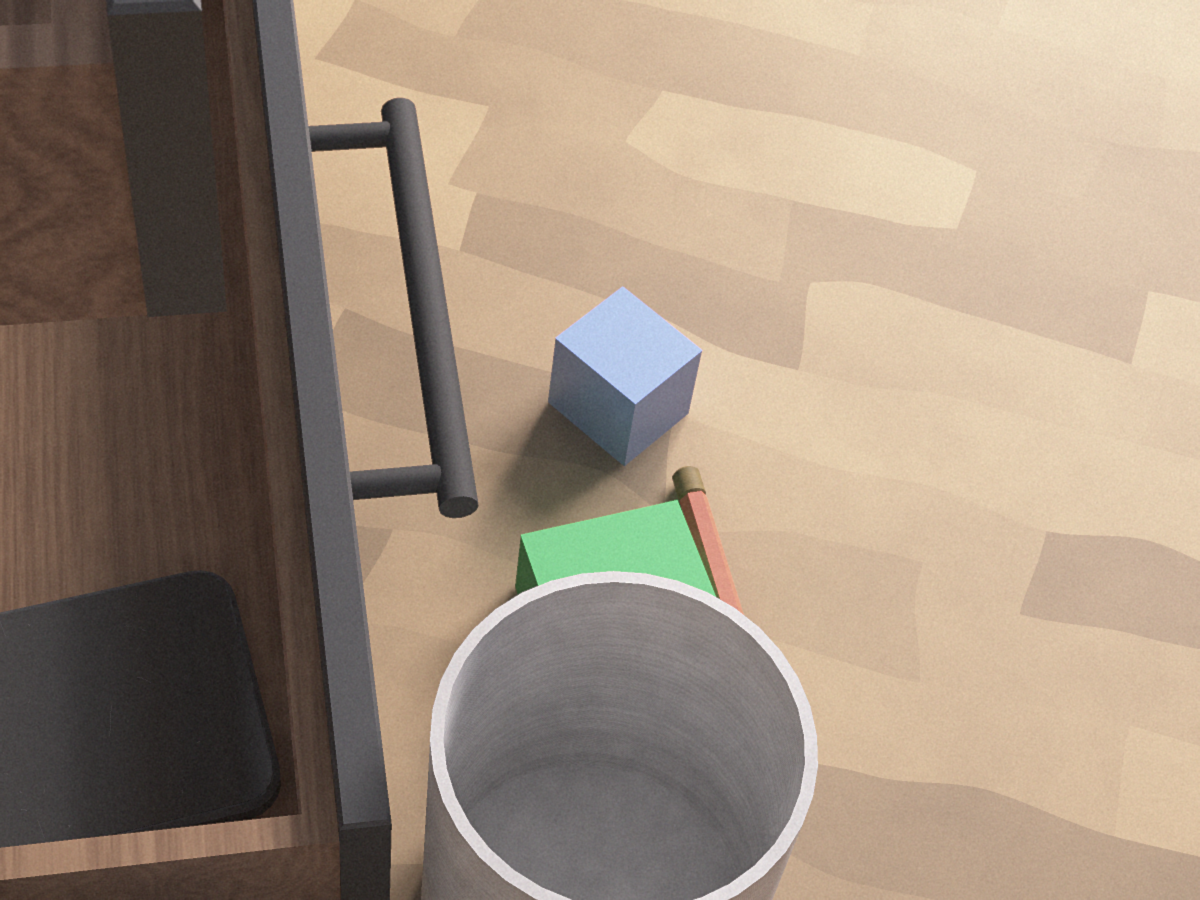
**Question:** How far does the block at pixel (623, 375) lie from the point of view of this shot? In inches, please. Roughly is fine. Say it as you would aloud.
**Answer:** Twenty-five inches

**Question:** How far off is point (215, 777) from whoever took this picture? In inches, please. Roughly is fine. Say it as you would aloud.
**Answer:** Twenty-two inches

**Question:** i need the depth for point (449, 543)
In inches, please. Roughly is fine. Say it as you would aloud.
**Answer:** Twenty-five inches

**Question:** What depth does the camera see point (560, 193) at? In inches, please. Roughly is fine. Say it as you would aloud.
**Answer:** Twenty-eight inches

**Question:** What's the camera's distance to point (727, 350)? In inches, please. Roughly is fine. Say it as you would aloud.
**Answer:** Twenty-seven inches

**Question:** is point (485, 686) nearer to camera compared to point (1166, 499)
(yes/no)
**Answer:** Yes

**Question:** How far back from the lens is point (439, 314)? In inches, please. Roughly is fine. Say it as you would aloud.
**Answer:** Twenty-four inches

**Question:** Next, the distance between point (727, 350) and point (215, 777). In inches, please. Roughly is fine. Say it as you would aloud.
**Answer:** Nine inches

